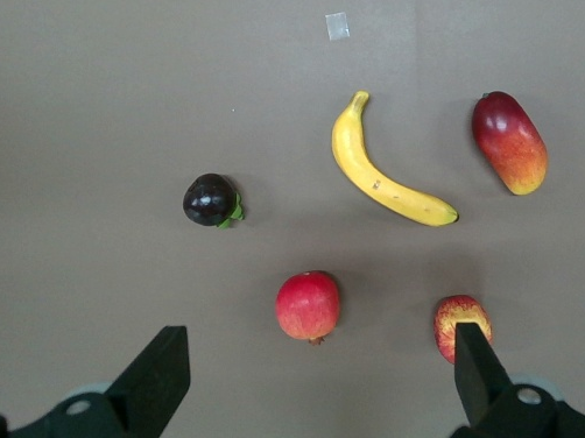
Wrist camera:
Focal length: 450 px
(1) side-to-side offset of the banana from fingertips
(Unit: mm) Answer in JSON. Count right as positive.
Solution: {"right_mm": 90}
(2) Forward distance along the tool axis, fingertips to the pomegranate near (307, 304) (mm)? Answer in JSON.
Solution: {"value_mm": 339}
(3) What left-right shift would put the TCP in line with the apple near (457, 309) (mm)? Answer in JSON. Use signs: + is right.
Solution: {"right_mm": 131}
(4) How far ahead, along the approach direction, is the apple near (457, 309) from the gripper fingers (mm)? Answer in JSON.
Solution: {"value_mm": 349}
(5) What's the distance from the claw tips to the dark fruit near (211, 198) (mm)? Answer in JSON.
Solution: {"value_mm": 388}
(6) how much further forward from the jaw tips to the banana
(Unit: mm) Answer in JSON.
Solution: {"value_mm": 352}
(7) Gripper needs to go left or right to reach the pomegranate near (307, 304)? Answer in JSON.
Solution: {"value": "left"}
